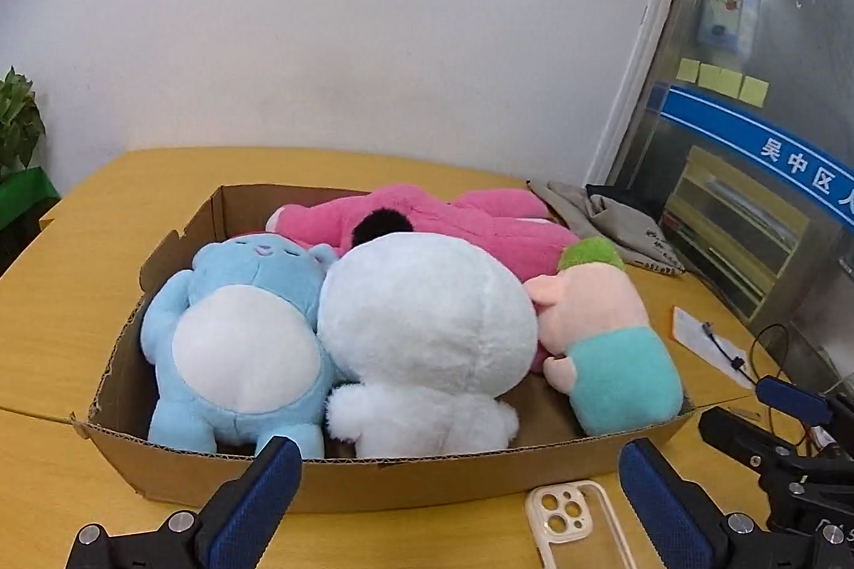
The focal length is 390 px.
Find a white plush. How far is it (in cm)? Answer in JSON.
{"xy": [432, 328], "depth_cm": 22.0}
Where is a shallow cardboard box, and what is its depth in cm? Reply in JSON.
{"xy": [551, 450], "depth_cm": 22.5}
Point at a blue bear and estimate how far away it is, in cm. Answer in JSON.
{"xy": [245, 371], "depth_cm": 20.0}
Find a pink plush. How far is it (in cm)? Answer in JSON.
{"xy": [495, 221], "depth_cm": 40.4}
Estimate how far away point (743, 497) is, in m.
0.318
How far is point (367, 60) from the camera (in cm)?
71.3
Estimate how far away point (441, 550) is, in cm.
23.0
